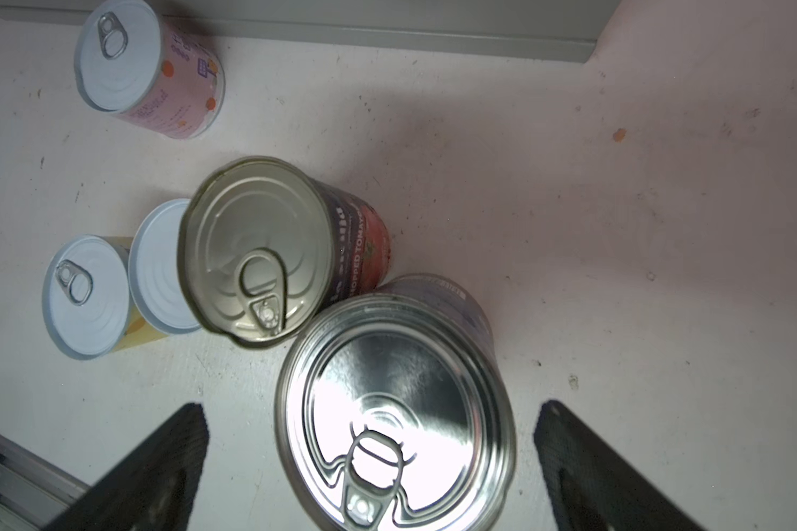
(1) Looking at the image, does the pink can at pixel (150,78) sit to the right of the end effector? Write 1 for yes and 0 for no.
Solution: 0
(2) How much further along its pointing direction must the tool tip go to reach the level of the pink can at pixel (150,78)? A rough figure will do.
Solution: 18 centimetres
